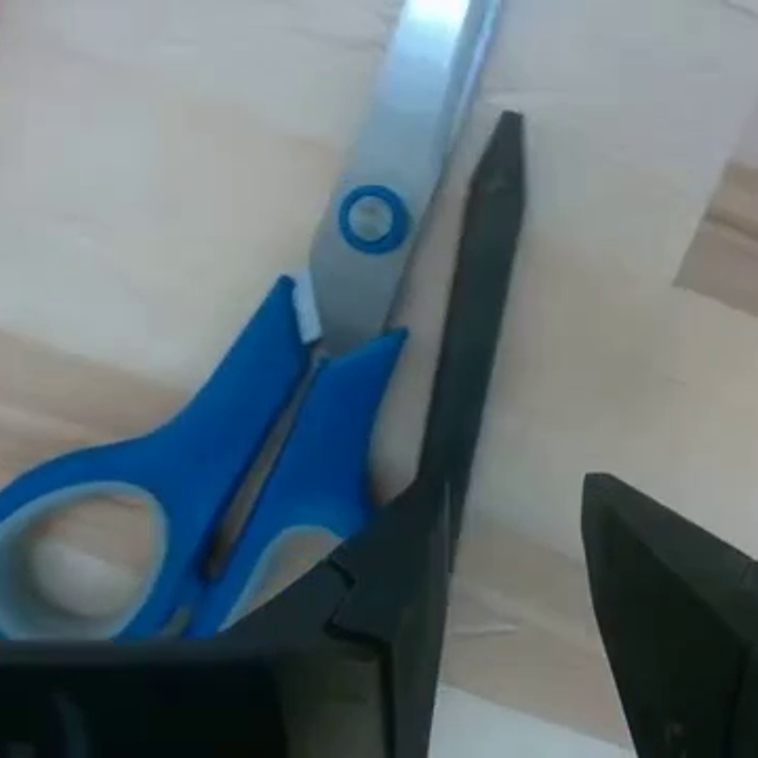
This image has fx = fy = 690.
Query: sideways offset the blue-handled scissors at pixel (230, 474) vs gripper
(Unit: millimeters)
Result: 50 millimeters left
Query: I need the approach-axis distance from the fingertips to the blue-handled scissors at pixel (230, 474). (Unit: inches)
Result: 0.5 inches
